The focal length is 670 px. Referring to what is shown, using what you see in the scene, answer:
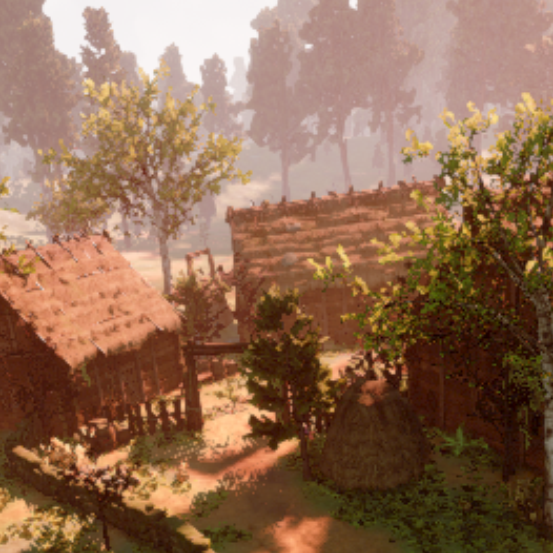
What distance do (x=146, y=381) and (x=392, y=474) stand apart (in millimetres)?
14911

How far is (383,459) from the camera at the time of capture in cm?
2039

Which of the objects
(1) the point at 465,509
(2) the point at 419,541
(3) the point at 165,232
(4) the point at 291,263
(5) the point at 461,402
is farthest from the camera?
(3) the point at 165,232

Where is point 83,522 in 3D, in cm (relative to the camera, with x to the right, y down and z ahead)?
(-598, 758, 1926)

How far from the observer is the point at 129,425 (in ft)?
88.3

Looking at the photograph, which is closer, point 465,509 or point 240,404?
point 465,509

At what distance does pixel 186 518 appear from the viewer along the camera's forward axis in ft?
64.3

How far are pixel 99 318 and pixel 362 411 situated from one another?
14309 millimetres

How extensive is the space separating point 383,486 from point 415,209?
81.5ft

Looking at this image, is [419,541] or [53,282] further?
[53,282]

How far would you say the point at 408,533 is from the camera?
17776 millimetres

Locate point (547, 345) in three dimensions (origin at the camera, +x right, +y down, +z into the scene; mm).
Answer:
(6065, 1758, 16436)

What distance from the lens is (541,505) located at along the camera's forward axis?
1858 cm

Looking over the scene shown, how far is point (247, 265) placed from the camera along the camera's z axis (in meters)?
40.9

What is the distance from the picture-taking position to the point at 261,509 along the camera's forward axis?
65.6ft

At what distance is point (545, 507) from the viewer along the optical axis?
1714 centimetres

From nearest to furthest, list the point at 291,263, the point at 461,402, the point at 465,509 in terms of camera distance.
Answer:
1. the point at 465,509
2. the point at 461,402
3. the point at 291,263

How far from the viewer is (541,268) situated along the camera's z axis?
16523 millimetres

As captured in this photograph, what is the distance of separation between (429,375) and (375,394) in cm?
472

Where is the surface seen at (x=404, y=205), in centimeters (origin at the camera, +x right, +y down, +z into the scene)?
(714, -364, 4267)

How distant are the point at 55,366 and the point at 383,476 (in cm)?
1411

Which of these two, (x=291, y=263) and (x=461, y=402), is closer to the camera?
(x=461, y=402)

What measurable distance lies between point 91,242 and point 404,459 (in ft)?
66.0
